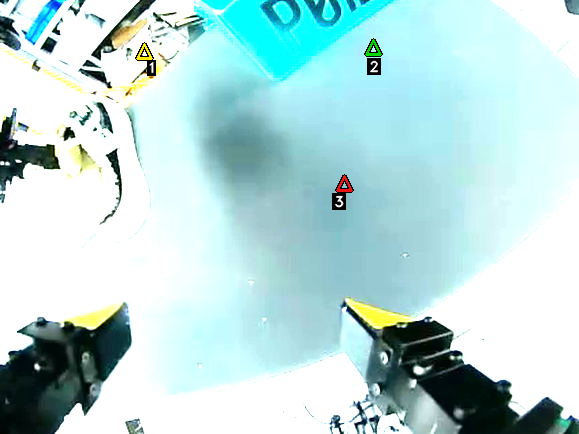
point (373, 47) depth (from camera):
0.356 m
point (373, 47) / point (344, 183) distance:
0.217 m
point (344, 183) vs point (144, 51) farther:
point (144, 51)
